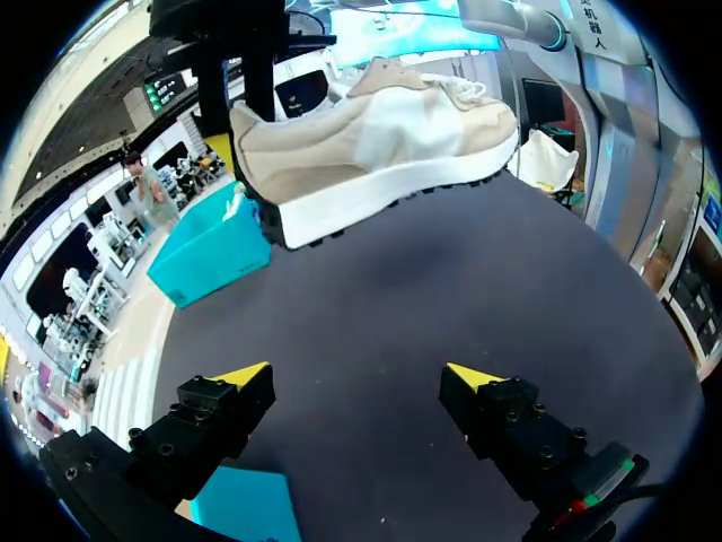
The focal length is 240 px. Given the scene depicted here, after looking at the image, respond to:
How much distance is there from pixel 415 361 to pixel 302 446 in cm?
17.2

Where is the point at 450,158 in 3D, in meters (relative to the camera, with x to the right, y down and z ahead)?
(0.071, -0.091, 0.158)

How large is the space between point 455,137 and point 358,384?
0.901 feet

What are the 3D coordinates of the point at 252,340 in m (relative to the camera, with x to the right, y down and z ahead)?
(-0.178, 0.106, 0.362)

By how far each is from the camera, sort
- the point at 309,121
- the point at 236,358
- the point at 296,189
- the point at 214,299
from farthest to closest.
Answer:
1. the point at 214,299
2. the point at 236,358
3. the point at 296,189
4. the point at 309,121

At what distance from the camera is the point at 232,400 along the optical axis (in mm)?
64

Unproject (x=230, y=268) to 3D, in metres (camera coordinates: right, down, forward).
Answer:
(-0.280, -0.019, 0.472)

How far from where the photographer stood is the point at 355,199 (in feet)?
0.531

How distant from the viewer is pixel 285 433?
0.792 ft

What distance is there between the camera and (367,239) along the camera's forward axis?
0.458 metres

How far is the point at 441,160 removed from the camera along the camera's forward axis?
158mm

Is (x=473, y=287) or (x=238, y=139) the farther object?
(x=473, y=287)

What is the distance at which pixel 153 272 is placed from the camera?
40.6cm

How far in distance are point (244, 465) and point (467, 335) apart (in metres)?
0.339

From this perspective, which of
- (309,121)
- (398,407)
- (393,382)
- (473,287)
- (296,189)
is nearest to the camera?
(309,121)

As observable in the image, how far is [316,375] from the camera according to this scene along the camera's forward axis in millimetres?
291

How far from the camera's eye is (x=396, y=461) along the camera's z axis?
192mm

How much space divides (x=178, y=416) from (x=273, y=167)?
0.145 metres

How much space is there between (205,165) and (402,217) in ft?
22.156

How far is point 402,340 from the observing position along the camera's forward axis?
294 millimetres

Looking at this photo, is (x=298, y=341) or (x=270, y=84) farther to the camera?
(x=298, y=341)

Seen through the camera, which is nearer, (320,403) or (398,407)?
(398,407)

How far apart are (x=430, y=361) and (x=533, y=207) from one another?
398 millimetres
